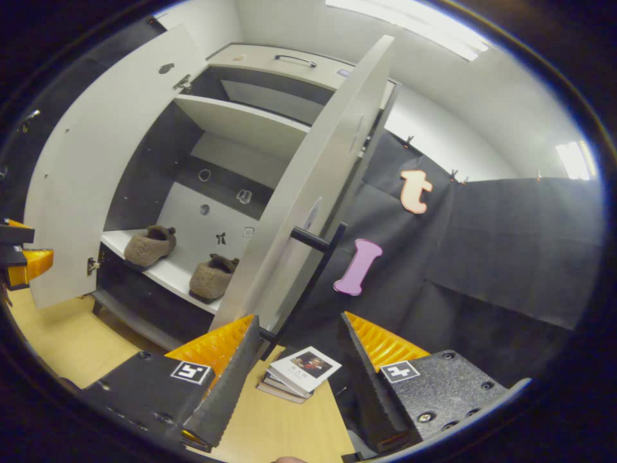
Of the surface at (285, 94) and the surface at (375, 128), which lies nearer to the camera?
Going with the surface at (375, 128).
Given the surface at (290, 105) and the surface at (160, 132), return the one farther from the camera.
It would be the surface at (290, 105).
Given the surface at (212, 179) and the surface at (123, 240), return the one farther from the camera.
The surface at (212, 179) is farther.
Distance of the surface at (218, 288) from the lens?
Estimated at 37.7cm.
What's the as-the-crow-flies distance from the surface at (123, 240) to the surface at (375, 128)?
approx 66.0cm
